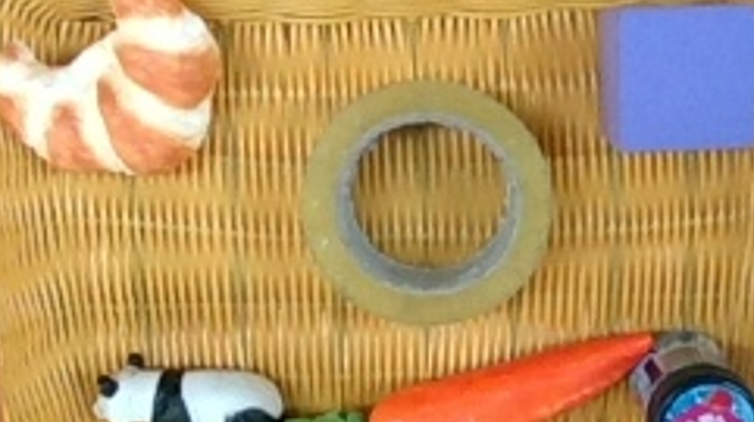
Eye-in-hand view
### Could you tell me whether the tape at (408, 292) would fit into a gap 9 inches wide?
yep

### How far do you reckon the basket at (79, 270) is from the tape at (408, 292)? No need to be exact. Say it as you would aloud.
seven inches

### Camera distance of the tape at (408, 292)? No need to be exact. Say it as you would aloud.
twenty-two inches

